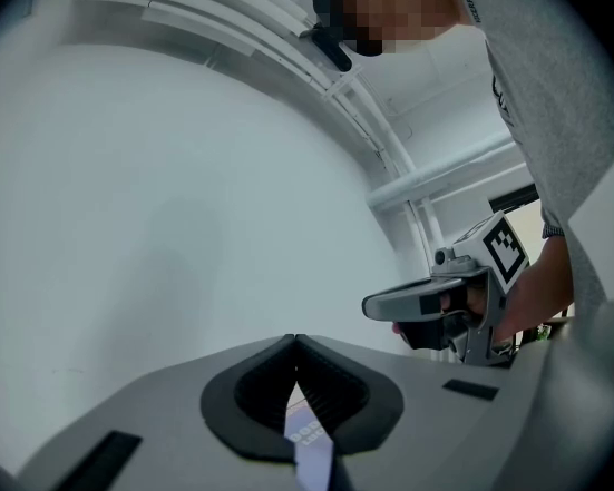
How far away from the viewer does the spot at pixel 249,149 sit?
66.0 cm
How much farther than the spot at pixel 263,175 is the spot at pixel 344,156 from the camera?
67.6 cm
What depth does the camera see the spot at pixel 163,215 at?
36.3 cm
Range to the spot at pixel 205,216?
45.2 cm
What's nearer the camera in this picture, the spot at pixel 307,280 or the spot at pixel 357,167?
the spot at pixel 307,280
